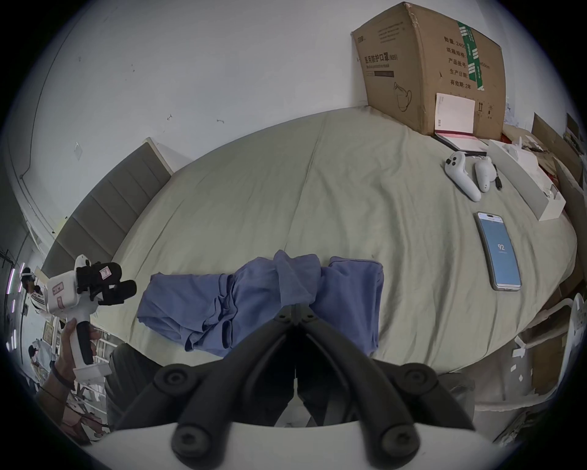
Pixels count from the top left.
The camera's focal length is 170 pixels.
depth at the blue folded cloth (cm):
21.4
